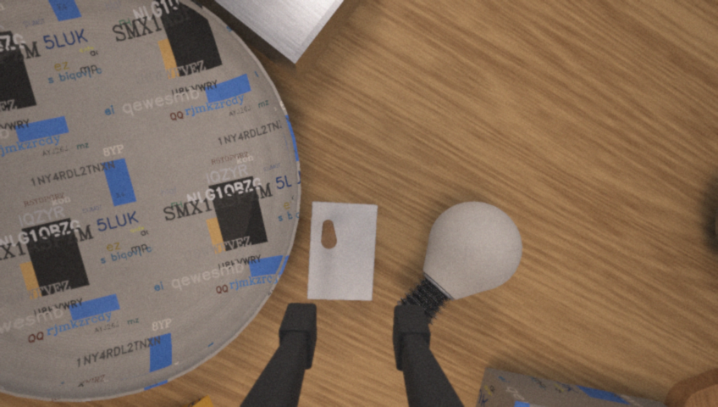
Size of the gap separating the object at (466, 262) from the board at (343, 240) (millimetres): 17
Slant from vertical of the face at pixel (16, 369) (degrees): 54
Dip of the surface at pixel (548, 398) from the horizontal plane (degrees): 90
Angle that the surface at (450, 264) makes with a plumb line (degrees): 48
